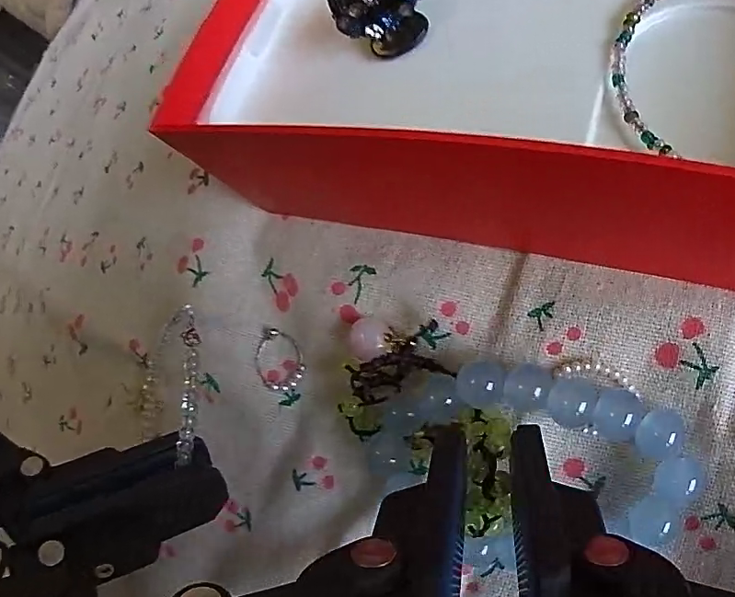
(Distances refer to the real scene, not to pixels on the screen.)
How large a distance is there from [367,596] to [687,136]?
100 mm

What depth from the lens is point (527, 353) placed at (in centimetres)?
13.3

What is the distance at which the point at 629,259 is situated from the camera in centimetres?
11.8

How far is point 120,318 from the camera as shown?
20.8 centimetres

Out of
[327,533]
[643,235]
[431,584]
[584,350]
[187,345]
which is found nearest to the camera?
[431,584]

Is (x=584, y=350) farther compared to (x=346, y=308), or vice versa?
(x=346, y=308)

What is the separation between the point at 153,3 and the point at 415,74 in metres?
0.249

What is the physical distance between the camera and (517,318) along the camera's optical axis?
5.39 inches

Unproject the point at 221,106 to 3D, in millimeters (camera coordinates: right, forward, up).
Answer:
(-44, 155, 55)

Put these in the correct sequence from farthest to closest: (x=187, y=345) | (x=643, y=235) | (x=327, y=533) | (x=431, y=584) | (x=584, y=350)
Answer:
1. (x=187, y=345)
2. (x=327, y=533)
3. (x=584, y=350)
4. (x=643, y=235)
5. (x=431, y=584)

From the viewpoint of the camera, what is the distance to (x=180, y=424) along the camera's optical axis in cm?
18.3

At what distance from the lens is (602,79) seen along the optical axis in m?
0.108

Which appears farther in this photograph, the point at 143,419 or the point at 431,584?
the point at 143,419

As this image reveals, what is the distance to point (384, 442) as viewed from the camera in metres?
0.142

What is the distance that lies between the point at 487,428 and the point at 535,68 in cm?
8.4

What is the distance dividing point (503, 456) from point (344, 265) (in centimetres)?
7.1

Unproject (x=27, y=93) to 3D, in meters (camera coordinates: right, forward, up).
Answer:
(-0.299, 0.397, 0.167)

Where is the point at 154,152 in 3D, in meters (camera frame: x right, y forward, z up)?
(-0.095, 0.229, 0.062)

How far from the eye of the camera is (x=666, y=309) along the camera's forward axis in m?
0.118

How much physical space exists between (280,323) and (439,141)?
3.74 inches

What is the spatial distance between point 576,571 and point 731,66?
103 millimetres

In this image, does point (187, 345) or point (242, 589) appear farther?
point (187, 345)

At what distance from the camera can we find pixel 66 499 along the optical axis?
119 millimetres
